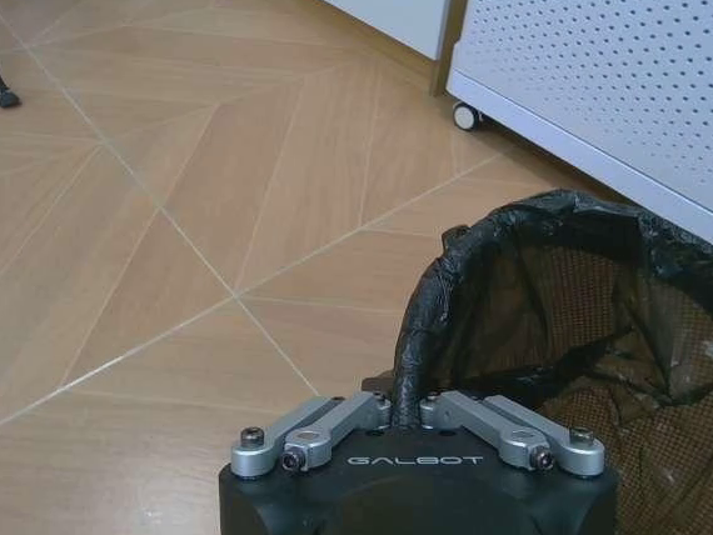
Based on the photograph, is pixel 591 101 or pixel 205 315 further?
pixel 591 101

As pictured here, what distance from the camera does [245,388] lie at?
1.735 feet

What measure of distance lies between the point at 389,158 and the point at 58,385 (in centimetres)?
56.0

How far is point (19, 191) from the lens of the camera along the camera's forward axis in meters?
0.725

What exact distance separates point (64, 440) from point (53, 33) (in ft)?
3.113

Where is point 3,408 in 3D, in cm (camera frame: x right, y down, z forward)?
(-35.7, 14.3, 50.5)

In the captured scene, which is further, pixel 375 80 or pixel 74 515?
pixel 375 80

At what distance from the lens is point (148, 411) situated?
506 millimetres

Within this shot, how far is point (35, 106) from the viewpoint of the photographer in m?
0.873

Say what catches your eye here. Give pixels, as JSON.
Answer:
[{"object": "trash bin", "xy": [561, 329]}]

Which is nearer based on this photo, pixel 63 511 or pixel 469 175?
pixel 63 511

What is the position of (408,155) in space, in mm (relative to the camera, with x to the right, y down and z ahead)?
(87, -186, 824)

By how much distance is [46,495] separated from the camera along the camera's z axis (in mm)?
450

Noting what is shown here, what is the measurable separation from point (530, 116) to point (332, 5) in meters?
0.623

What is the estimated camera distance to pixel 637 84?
608 millimetres

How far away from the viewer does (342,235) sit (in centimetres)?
68.9

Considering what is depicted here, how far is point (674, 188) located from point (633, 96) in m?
0.131

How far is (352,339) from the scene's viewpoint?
57.6 centimetres
